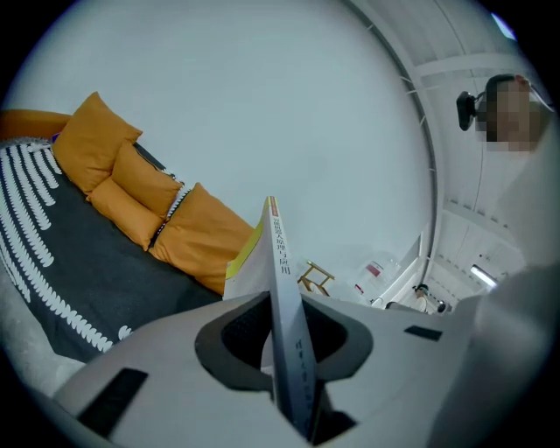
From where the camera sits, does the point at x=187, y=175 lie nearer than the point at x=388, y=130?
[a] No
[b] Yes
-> [b] Yes
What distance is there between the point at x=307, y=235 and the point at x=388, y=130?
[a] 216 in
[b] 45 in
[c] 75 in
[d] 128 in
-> [b] 45 in
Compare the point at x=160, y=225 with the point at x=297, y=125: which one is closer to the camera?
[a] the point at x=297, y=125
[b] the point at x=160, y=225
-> [b] the point at x=160, y=225
